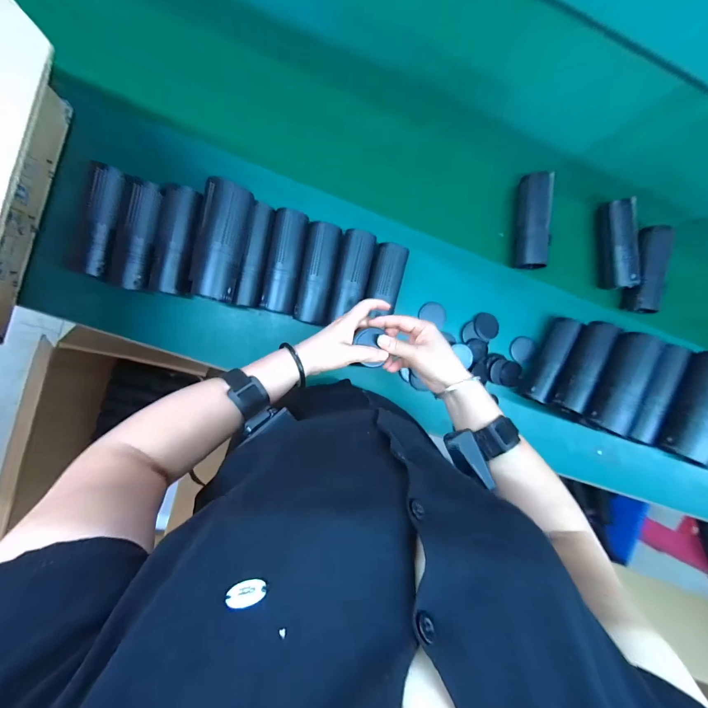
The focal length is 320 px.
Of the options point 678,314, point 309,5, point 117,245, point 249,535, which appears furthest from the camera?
point 678,314

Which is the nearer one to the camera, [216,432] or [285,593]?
[285,593]

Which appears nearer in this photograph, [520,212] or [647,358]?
[647,358]

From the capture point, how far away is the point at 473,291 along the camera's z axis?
634 millimetres

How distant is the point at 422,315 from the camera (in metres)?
0.58

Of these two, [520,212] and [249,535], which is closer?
[249,535]

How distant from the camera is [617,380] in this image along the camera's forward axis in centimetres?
50.7

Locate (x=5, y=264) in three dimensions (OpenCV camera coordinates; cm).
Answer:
(-50.9, -13.1, 46.4)

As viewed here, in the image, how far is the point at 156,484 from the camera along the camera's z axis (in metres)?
0.28

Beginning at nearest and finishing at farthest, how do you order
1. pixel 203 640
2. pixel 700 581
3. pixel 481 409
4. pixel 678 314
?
pixel 203 640
pixel 481 409
pixel 678 314
pixel 700 581

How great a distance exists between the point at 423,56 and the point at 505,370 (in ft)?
2.05

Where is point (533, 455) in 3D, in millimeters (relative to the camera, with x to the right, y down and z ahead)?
(209, 117, 368)

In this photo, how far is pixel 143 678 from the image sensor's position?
116 mm

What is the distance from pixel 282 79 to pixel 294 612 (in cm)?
77.3

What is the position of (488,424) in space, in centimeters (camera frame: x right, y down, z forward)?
(15.9, 8.3, 37.3)

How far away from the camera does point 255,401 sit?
342mm

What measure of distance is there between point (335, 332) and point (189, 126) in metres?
0.52

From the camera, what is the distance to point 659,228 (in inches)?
24.02

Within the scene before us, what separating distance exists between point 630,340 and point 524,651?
0.53 metres

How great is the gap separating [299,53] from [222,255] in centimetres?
43.2

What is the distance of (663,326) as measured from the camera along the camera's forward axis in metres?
0.89

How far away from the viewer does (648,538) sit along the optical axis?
4.608ft

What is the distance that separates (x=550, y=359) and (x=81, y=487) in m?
0.67
